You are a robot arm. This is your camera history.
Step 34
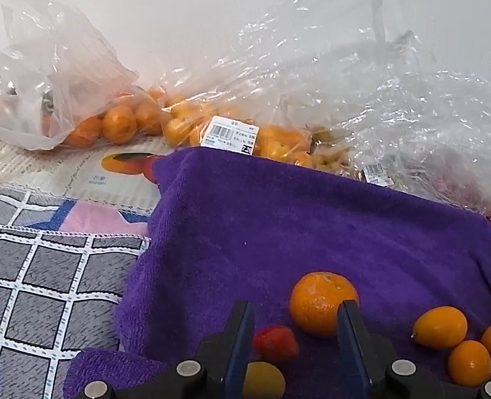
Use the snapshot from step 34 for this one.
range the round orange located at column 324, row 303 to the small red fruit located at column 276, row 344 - 1.4 in
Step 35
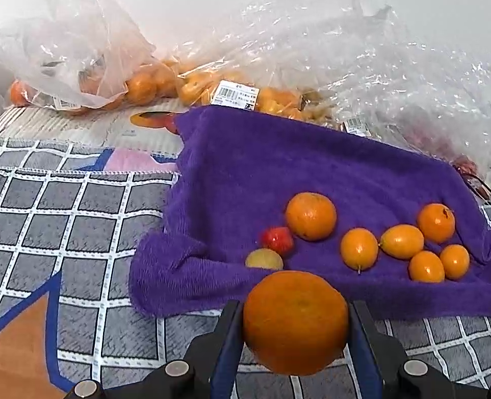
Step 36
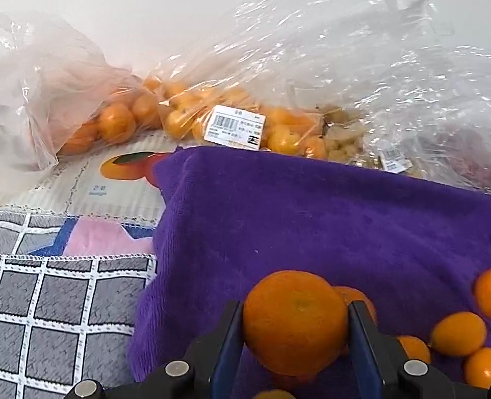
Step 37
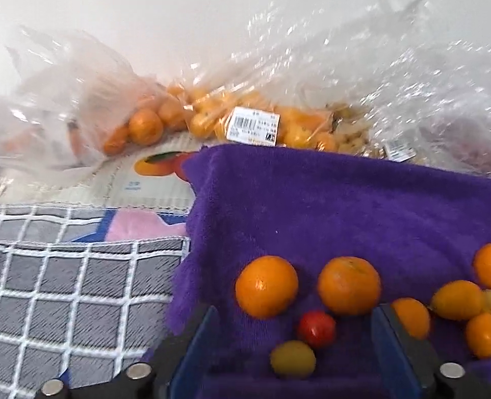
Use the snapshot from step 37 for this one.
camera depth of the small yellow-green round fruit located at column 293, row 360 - 6.1 in
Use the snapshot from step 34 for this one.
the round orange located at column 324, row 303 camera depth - 6.3 in
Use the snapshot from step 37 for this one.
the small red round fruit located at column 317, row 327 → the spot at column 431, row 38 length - 14.2 in
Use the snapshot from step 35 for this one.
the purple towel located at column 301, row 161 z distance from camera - 13.4 in
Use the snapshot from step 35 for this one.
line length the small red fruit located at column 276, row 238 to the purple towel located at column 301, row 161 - 5.6 in
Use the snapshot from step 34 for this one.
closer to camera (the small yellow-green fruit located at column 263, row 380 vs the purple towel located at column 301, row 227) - the small yellow-green fruit
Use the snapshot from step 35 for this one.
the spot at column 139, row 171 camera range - 10.9 in
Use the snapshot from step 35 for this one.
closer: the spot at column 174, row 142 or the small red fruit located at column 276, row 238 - the small red fruit located at column 276, row 238
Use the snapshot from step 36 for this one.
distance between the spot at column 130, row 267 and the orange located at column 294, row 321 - 5.2 in
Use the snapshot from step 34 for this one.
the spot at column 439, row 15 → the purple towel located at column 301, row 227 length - 13.9 in
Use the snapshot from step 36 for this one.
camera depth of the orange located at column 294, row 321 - 3.8 in
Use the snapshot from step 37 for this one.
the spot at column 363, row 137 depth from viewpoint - 12.3 in
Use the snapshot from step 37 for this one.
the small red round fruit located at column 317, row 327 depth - 6.7 in
